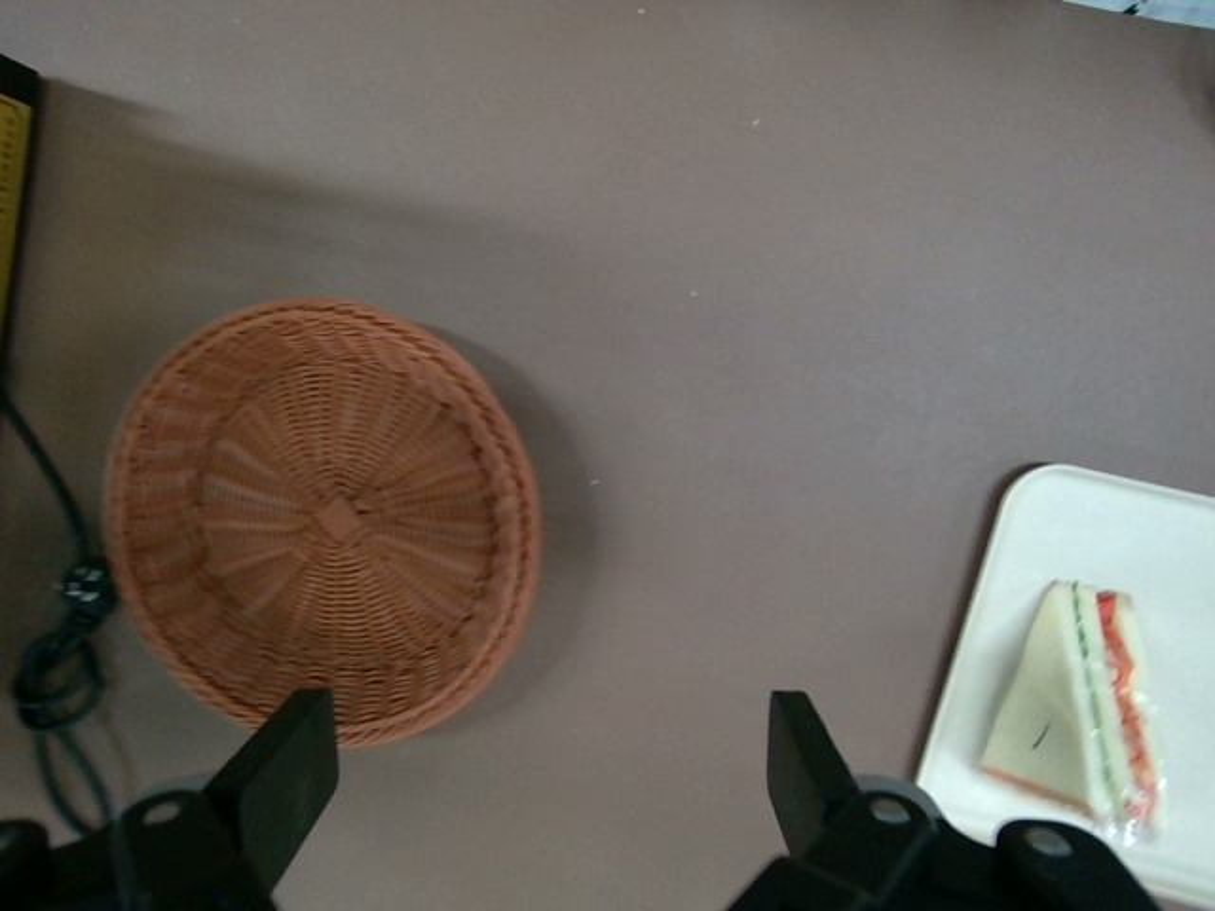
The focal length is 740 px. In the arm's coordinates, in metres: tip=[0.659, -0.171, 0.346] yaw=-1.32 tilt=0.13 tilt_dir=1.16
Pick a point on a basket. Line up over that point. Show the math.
Basket: pixel (319, 515)
Going straight down, the gripper lands at: (643, 497)
Gap right in the image ≈ -0.223 m
Gap up in the image ≈ -0.009 m
Image right, in the arm's axes = (cos(yaw), sin(yaw)) = (cos(-1.32), sin(-1.32)) = (0.248, -0.969)
Image up, in the arm's axes = (-sin(yaw), cos(yaw)) = (0.969, 0.248)
Move = gap right × image right + gap up × image up = -0.223 × (0.248, -0.969) + (-0.009) × (0.969, 0.248) = (-0.064, 0.214) m
New position = tip + move = (0.659, -0.171) + (-0.064, 0.214) = (0.595, 0.043) m
Distance to move = √((-0.064)² + 0.214²) = 0.223 m
Lined up to begin with (within 0.02 m)? 0.223 ≥ 0.02, so no
